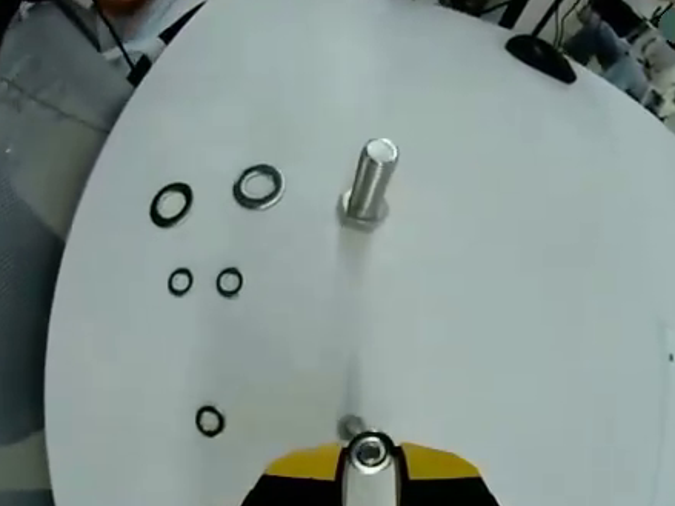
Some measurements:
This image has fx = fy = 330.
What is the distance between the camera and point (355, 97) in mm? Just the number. 259
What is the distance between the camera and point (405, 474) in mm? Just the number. 76
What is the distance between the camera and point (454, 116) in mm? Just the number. 264
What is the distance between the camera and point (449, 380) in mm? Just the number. 181
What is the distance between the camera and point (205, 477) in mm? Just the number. 148
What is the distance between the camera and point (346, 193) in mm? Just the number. 221
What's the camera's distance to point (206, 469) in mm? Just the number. 150
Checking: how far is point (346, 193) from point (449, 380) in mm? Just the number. 141
